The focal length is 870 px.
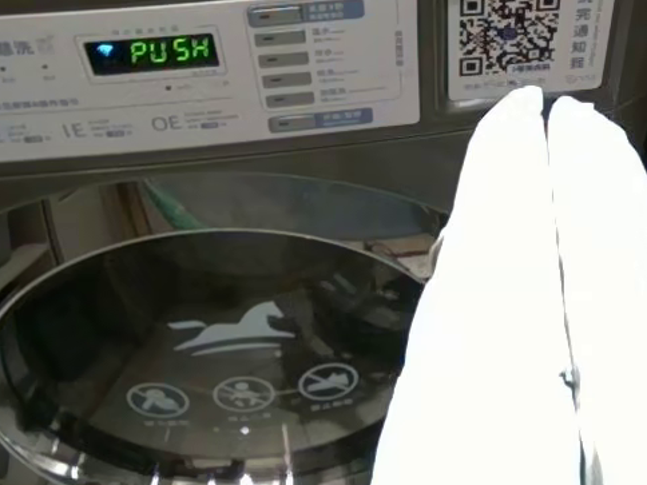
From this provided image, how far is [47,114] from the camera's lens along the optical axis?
0.549m

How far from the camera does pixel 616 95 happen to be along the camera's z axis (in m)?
0.566

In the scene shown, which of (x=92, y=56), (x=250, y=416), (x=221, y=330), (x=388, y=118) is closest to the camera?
(x=92, y=56)

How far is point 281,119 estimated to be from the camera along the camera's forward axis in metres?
0.554

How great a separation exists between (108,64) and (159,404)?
39.9 cm

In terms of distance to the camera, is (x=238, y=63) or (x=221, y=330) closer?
(x=238, y=63)

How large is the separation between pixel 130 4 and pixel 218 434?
1.617ft

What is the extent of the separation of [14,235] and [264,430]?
0.331 metres

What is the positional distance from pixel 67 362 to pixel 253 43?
400 millimetres

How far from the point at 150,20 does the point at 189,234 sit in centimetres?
20.4

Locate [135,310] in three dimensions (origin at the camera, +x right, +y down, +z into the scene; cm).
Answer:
(-14.7, 5.3, 74.4)

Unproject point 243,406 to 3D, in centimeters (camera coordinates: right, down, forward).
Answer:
(-6.9, 14.9, 84.0)

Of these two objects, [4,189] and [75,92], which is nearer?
[75,92]

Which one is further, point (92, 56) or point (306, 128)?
point (306, 128)

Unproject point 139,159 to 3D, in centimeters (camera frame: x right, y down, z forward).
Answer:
(-11.4, -5.4, 57.8)

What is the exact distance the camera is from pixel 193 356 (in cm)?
78.6

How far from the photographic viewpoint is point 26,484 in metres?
0.921

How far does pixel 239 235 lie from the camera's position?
669 millimetres

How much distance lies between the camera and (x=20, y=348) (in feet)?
2.546

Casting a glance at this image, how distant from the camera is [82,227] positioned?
2.119 feet

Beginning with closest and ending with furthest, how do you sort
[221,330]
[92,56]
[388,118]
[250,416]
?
[92,56] → [388,118] → [221,330] → [250,416]

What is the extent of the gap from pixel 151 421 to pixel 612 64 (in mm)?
539

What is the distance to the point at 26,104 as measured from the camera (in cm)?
54.3
